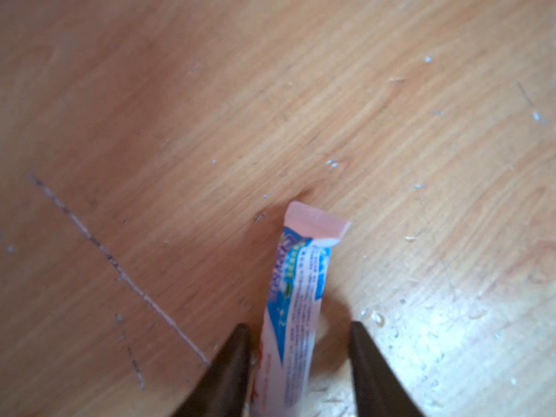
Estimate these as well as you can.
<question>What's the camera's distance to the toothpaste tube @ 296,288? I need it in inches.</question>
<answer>approx. 3.0 inches</answer>
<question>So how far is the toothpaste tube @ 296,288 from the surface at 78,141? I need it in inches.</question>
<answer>approx. 4.2 inches</answer>
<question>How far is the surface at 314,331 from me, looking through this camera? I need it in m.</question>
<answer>approx. 0.083 metres</answer>
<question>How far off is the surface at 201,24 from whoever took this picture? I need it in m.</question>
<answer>approx. 0.100 metres</answer>
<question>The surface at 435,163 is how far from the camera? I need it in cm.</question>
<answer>approx. 9.2 centimetres</answer>
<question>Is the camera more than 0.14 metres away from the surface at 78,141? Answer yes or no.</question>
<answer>no</answer>
